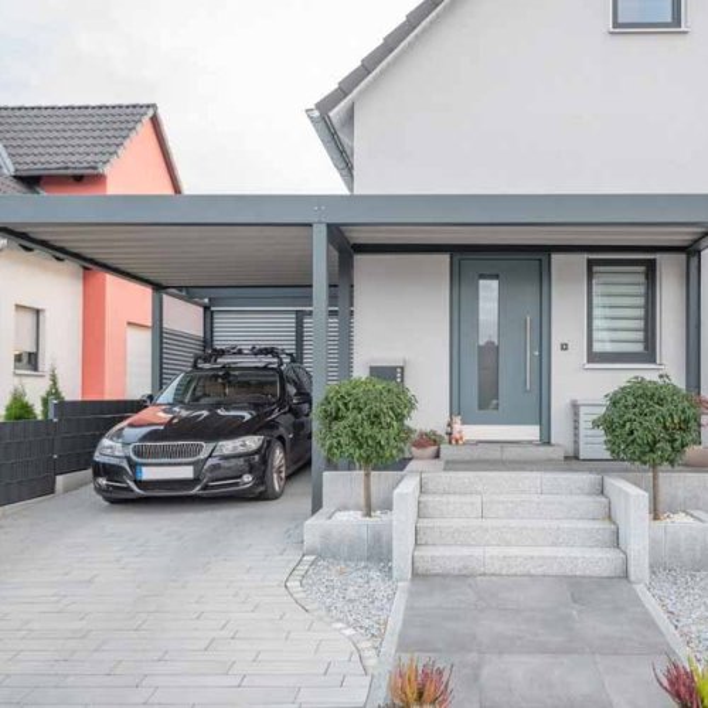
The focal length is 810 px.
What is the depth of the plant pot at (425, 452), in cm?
918.0
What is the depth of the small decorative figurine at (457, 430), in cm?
968.8
